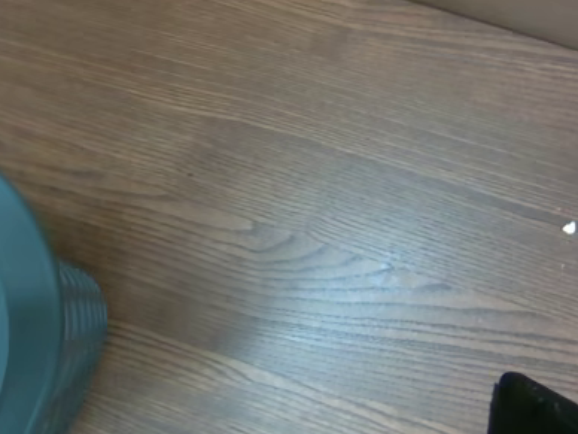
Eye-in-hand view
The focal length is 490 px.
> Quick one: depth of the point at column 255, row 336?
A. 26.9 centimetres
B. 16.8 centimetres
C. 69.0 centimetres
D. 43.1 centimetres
D.
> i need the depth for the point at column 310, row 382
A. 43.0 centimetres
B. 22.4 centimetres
A.
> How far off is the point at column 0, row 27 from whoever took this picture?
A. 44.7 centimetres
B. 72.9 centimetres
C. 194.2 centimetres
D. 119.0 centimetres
A.
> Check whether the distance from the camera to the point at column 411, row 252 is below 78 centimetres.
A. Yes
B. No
A.
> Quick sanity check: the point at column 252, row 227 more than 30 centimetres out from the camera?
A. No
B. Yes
B.
